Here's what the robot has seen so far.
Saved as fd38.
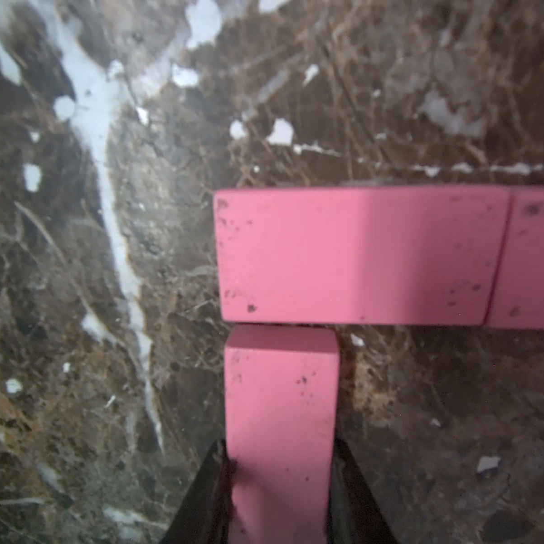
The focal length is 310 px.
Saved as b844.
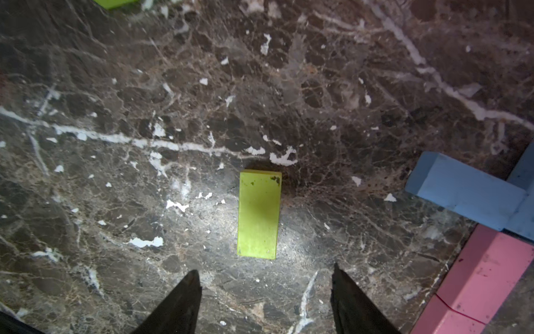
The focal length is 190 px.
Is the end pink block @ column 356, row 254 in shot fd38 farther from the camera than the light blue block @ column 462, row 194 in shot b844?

No.

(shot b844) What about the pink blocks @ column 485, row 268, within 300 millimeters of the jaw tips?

Yes.

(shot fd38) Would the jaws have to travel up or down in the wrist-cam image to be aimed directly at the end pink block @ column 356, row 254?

Up.

